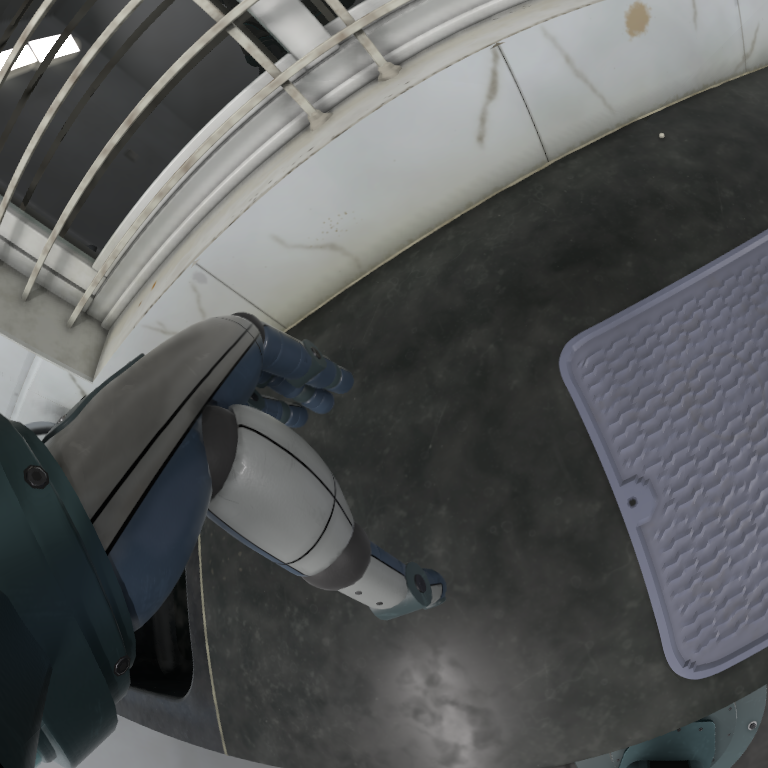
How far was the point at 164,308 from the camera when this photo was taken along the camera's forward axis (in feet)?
1.602

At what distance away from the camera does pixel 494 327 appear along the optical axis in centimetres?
37.8

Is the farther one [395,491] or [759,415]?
[395,491]

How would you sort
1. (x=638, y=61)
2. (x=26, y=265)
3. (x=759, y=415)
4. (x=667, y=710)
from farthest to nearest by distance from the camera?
(x=26, y=265) > (x=638, y=61) > (x=759, y=415) > (x=667, y=710)

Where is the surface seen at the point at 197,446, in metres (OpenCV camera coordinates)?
(-0.036, 0.012, 0.069)

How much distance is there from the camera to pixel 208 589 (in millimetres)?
448

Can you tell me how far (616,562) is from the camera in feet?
0.757

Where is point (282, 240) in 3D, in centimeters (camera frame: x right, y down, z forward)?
(-12.8, -18.1, 45.6)

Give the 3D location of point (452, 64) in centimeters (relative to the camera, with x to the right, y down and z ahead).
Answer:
(7.3, -34.3, 31.4)

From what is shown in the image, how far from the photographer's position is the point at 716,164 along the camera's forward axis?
285 mm

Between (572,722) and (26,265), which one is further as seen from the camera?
(26,265)

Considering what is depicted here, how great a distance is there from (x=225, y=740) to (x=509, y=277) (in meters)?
0.675

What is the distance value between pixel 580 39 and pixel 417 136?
0.246 meters

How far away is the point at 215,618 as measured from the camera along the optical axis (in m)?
0.420

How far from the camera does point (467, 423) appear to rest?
0.352m

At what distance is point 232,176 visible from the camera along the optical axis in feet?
1.577

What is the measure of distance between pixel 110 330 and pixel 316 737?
2.442 ft

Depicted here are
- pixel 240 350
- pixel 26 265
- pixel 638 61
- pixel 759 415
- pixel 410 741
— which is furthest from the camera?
pixel 26 265

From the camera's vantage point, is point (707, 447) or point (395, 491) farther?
point (395, 491)

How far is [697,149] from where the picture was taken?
1.002ft

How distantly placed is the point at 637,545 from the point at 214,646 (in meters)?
0.502

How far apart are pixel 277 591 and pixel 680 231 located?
22.94 inches

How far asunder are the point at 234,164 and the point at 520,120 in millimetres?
396
